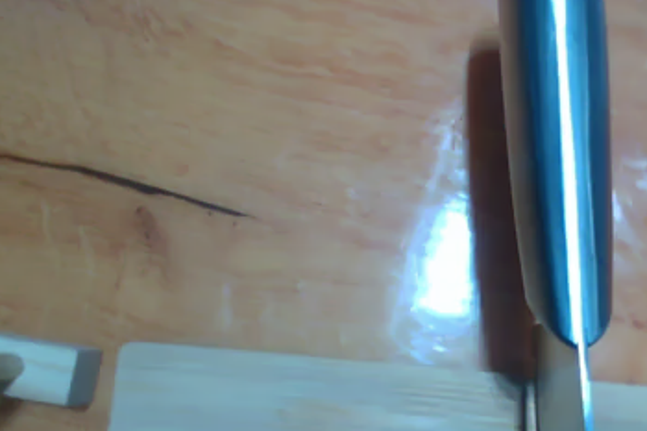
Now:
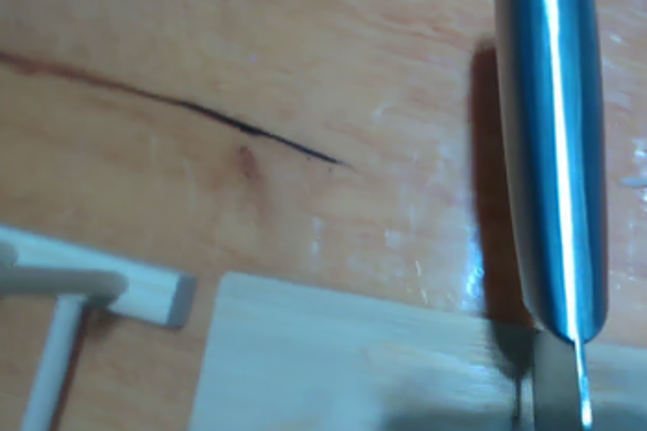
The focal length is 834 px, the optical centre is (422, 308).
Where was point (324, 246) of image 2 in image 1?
[235, 304]
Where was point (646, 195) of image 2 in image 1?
hidden
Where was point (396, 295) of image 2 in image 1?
[316, 347]
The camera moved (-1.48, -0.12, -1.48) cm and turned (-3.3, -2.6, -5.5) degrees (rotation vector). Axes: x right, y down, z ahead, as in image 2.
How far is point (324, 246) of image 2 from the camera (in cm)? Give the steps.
Same point in image 1: (235, 304)
Lens distortion: small
Corrected for the turn = (235, 304) rotated by (3.3, 2.6, 5.5) degrees = (277, 240)
Parallax in x = 277 - 324 = -47 px
Pixels from centre = 277 - 422 = -145 px
Depth = (focal length * move right - pixels from centre * move ahead) / parallax = (834 * (-1.48) - (-145) * (-1.48)) / (-47) = (-1234.32 - 214.6) / (-47) = -1448.92 / (-47) = 30.8 cm
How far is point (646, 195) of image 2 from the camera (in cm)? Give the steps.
Same point in image 1: hidden, so can't triangulate
Depth by eye ≈ 30.8 cm
